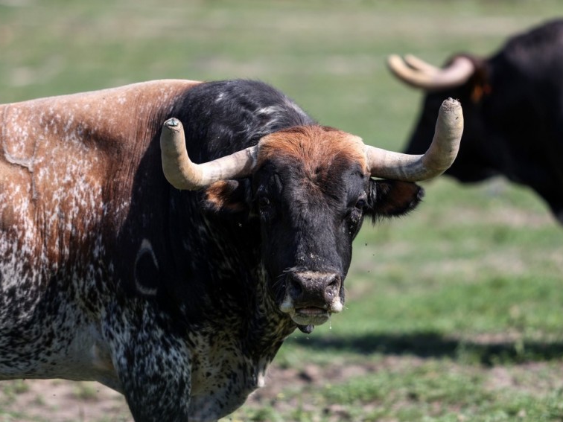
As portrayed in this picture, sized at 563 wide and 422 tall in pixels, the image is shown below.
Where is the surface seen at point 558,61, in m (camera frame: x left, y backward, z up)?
(-2.53, -18.43, 1.37)

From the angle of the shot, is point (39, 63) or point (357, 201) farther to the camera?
point (39, 63)

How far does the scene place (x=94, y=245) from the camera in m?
10.3

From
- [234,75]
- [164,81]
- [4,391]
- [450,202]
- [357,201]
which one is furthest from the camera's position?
[234,75]

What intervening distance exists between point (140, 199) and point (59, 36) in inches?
1967

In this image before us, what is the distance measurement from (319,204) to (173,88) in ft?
6.66

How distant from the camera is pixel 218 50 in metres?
58.0

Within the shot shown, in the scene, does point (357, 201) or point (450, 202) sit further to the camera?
point (450, 202)

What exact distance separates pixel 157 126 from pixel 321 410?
150 inches

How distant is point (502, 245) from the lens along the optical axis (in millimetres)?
25333

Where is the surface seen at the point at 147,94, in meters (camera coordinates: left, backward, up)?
(0.72, -10.89, 0.63)

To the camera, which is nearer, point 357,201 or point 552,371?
point 357,201

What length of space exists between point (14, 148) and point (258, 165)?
5.28 ft

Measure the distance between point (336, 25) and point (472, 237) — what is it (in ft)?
161

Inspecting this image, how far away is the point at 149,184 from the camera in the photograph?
10265 mm

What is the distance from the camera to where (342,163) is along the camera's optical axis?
31.0 ft

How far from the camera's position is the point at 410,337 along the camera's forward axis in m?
18.0

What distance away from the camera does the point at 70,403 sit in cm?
1390

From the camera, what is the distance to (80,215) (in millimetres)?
10350

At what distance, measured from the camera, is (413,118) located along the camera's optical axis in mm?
44755

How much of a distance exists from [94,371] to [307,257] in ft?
6.90

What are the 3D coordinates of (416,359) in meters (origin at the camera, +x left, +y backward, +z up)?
(-1.12, -16.67, -1.22)

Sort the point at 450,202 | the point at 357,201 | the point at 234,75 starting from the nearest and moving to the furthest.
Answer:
1. the point at 357,201
2. the point at 450,202
3. the point at 234,75
